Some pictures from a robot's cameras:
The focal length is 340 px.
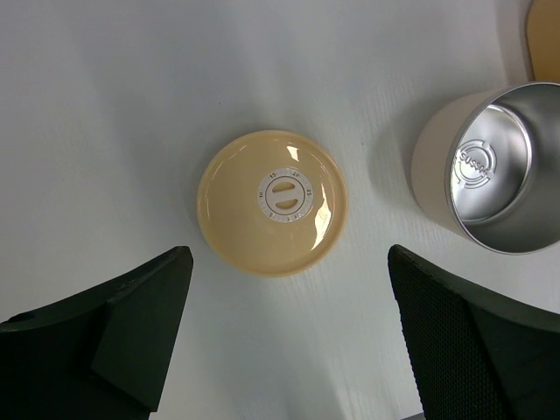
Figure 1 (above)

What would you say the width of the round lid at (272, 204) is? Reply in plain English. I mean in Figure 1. The span of the round lid at (272, 204) from edge to edge is 114 mm.
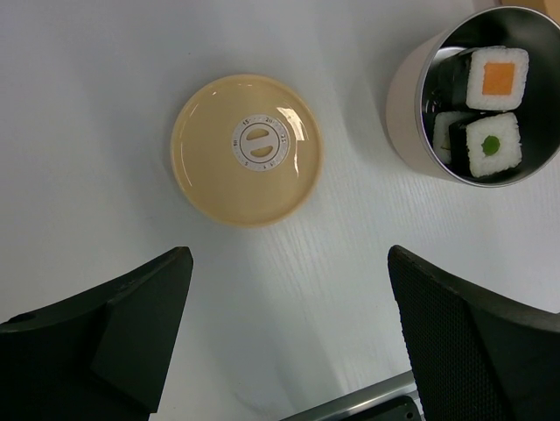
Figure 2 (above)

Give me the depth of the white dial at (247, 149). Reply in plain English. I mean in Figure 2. The camera sees the white dial at (247, 149) at a depth of 262 mm.
